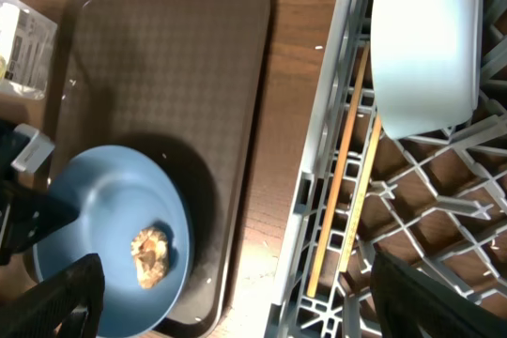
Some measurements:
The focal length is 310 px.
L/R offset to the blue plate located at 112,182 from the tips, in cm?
15 cm to the left
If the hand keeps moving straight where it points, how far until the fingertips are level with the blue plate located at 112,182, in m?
0.24 m
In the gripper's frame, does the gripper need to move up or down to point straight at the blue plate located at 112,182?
down
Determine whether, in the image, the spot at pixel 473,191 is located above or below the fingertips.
above
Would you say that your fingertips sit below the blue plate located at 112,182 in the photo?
yes
